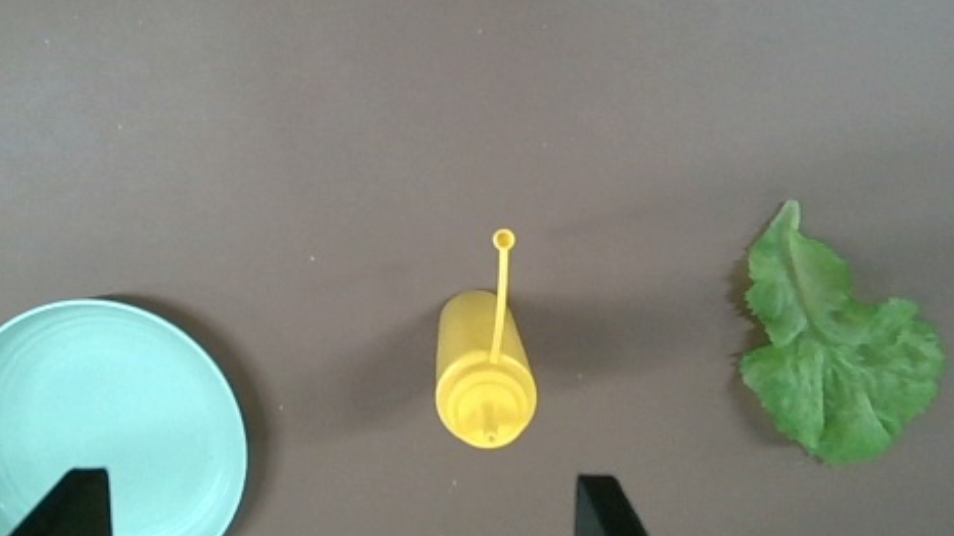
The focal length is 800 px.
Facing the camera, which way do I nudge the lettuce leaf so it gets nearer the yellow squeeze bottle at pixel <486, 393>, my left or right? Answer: Right.
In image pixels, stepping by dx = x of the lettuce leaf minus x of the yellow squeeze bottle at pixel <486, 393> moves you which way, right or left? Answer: Right.
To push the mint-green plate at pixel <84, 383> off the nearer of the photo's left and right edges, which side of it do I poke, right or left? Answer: Right.
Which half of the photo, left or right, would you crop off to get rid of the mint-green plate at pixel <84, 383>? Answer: Left.
